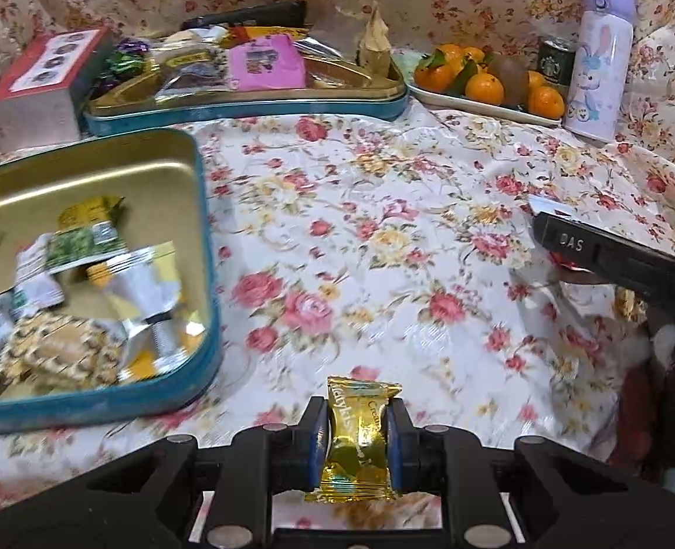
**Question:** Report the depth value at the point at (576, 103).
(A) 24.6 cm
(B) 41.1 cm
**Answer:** B

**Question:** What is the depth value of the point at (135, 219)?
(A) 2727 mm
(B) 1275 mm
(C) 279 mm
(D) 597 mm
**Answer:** C

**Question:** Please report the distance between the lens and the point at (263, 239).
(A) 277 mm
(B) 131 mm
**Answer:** A

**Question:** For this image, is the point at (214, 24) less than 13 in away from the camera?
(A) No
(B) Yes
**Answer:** A

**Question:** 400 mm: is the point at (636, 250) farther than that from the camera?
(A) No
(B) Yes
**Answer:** A

